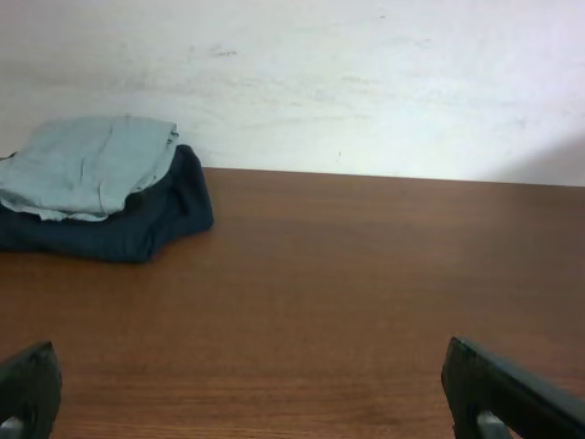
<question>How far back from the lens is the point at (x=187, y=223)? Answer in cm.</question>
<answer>43.7 centimeters</answer>
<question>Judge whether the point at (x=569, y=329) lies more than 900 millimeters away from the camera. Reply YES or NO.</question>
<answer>NO</answer>
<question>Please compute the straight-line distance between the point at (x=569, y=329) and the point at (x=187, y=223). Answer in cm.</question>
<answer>38.4 centimeters</answer>
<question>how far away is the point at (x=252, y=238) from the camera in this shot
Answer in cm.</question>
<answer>45.5 centimeters</answer>
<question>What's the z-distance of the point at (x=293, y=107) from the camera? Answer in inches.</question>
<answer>23.0 inches</answer>
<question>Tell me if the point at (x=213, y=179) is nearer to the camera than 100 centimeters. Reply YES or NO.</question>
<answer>YES</answer>
